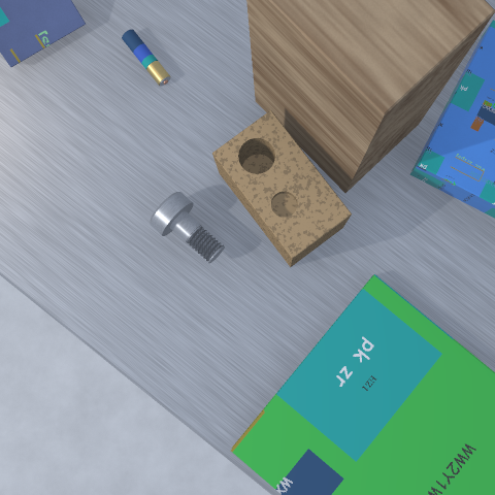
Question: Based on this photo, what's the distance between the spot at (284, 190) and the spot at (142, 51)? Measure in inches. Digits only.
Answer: 6.1

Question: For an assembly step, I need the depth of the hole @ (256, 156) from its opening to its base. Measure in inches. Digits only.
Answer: 1.6

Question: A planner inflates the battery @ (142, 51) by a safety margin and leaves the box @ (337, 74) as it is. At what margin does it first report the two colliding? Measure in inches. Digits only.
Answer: 2.4

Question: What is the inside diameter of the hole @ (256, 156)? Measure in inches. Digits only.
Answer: 0.9

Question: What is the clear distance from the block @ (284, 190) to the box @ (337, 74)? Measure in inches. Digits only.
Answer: 0.3

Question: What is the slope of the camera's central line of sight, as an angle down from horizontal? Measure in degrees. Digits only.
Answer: 83

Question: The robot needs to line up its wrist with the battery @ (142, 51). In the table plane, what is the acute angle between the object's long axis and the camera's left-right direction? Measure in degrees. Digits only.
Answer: 52

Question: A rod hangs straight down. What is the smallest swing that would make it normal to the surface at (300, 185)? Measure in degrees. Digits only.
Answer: 0

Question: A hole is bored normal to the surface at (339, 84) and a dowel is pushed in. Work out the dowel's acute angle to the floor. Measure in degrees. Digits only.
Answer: 0

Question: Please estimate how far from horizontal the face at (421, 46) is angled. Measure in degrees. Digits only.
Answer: 0

